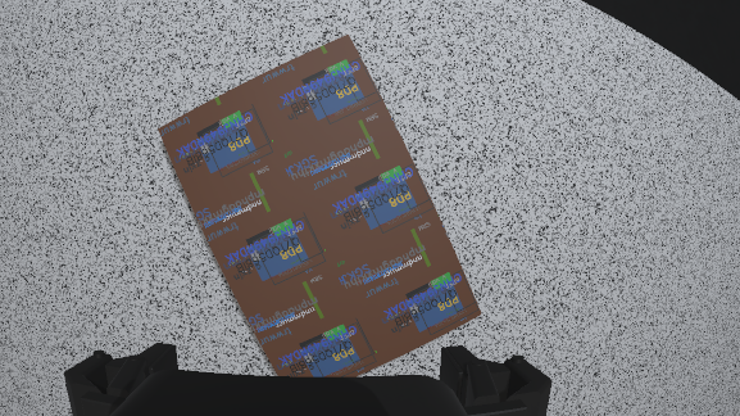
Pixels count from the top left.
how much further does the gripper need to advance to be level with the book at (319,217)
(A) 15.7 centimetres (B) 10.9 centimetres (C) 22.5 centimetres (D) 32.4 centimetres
B

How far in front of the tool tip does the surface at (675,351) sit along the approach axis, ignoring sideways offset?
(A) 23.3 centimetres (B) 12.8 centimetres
B

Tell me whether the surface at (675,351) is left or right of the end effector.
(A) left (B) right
B

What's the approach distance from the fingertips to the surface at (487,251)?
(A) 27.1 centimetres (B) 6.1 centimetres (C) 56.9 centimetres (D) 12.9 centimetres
D

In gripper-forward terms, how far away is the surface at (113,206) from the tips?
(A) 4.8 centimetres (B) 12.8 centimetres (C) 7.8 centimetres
B

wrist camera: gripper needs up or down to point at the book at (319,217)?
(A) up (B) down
A

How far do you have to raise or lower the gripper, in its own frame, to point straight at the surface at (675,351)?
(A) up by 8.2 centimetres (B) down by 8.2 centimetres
B

